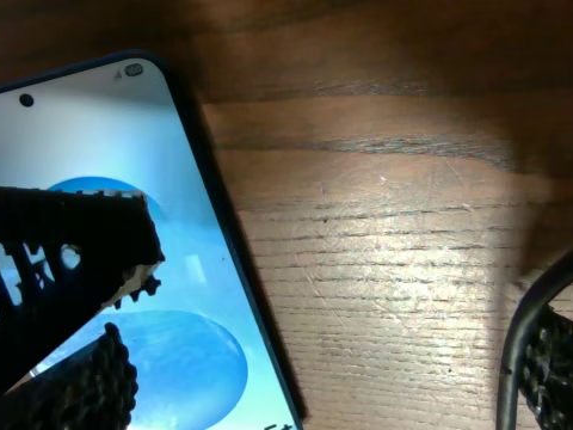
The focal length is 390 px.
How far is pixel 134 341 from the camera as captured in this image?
15.7cm

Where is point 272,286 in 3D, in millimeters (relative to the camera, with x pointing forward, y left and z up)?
(134, 4, -24)

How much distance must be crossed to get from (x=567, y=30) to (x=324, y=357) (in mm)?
119

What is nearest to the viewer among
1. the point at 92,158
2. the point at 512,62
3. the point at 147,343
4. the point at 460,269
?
the point at 512,62

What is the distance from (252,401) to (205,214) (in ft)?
0.264

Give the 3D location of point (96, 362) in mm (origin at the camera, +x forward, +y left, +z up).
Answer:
(86, 41, -32)

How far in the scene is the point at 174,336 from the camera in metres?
0.148

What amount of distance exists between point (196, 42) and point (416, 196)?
72mm

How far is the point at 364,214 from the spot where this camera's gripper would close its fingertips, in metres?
0.041

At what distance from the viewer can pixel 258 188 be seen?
0.390ft

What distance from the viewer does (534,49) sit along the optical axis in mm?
78

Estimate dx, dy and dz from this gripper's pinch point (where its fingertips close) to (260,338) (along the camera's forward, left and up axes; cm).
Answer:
(4.4, 1.4, -0.9)

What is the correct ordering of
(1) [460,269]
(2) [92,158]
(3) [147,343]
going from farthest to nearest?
(3) [147,343]
(2) [92,158]
(1) [460,269]

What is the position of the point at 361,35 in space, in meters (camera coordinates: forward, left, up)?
(0.090, -0.018, 0.042)

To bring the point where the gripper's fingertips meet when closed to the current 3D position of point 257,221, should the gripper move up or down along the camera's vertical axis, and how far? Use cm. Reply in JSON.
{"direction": "up", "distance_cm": 3.2}

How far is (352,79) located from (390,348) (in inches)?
3.40

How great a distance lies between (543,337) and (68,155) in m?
0.149

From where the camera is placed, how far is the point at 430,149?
95 mm

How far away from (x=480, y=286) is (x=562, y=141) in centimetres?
4.4

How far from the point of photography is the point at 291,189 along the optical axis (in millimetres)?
115

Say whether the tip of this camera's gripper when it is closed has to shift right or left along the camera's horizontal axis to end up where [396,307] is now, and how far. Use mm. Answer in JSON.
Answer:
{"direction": "right", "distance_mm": 29}

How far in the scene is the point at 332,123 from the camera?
10.2 cm

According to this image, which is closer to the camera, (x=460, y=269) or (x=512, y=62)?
(x=512, y=62)

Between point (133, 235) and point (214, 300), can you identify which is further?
point (214, 300)

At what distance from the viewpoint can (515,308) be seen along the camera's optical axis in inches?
4.13

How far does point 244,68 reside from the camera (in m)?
0.104
